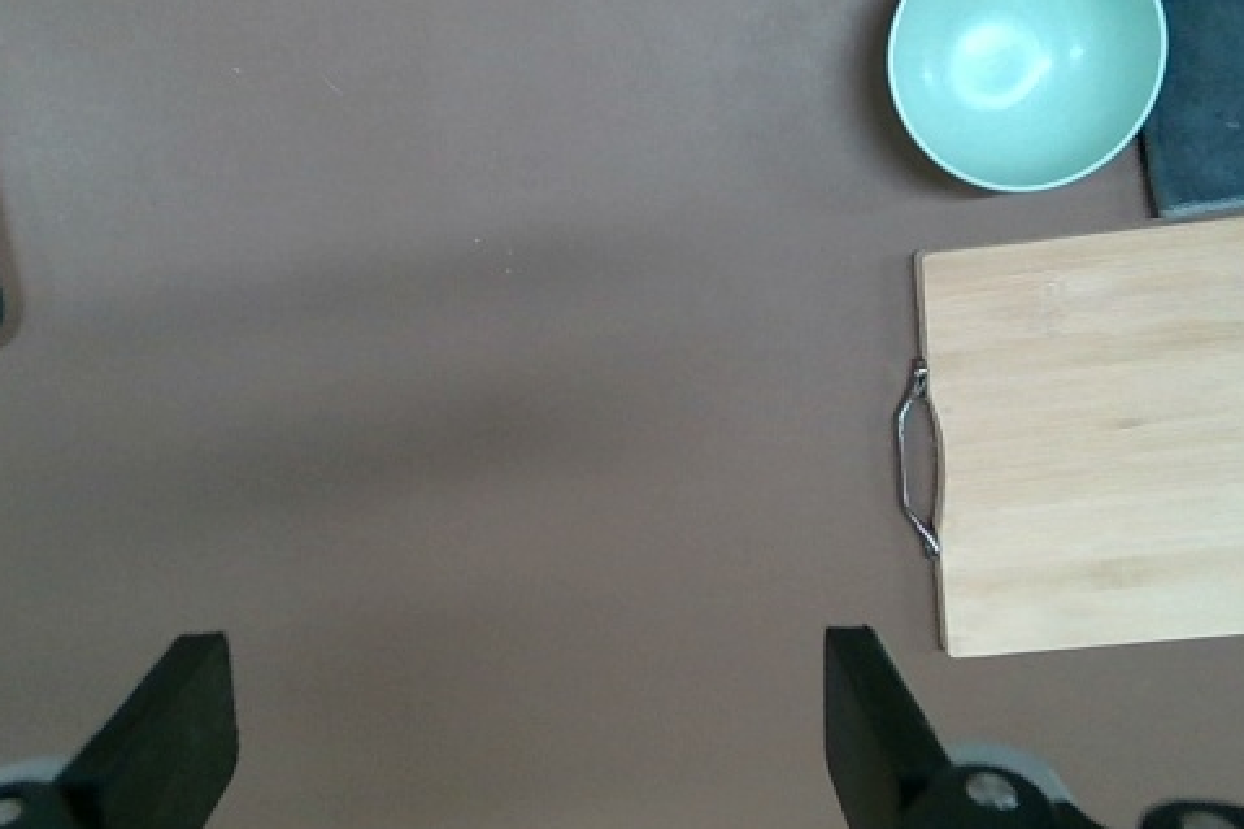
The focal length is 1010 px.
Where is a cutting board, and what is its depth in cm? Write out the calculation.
Location: (1159, 445)
Opposite edges: (1162, 225), (1196, 634)
Size in the image = √((1196 - 1162)² + (634 - 225)²) = 410 px
Real size ≈ 23.5 cm
Depth = focal length × real size / size in the image = 1010 × 23.5 / 410 = 57.9 cm
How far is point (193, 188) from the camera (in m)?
0.569
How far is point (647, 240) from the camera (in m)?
0.560
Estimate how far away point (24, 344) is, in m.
0.588
